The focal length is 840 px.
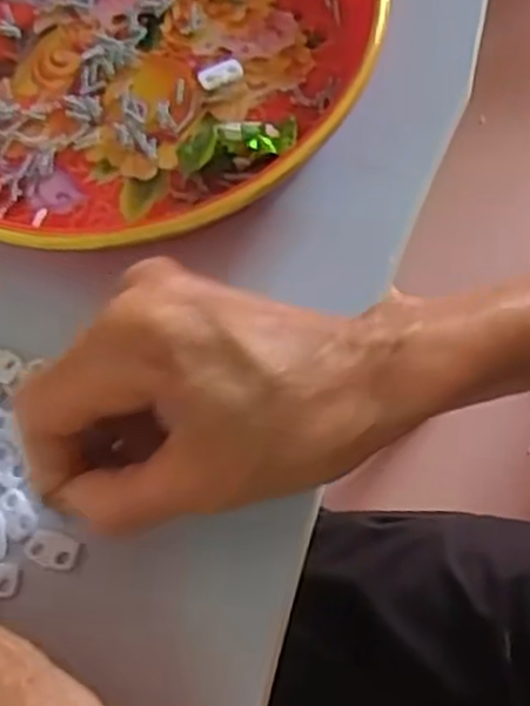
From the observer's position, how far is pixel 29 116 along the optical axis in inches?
15.00

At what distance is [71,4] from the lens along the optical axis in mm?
401

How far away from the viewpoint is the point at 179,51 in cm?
38.5

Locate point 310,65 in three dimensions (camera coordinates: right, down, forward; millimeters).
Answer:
(22, -119, 372)

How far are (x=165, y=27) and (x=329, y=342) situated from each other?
20.5 cm

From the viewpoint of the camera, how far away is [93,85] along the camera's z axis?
0.382 m

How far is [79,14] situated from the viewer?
15.73 inches

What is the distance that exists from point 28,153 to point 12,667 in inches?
8.81

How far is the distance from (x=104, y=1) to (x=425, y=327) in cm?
23.5

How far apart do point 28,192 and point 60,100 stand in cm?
4.4

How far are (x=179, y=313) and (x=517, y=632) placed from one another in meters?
0.255

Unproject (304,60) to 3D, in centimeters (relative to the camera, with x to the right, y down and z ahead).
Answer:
(1.9, -12.1, 37.3)

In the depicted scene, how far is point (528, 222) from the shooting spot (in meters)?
1.160

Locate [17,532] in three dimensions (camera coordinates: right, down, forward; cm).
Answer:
(-8.6, 6.5, 30.9)

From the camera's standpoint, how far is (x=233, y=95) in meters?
0.369

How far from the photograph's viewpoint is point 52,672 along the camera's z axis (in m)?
0.227

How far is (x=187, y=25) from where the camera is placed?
39.0 centimetres
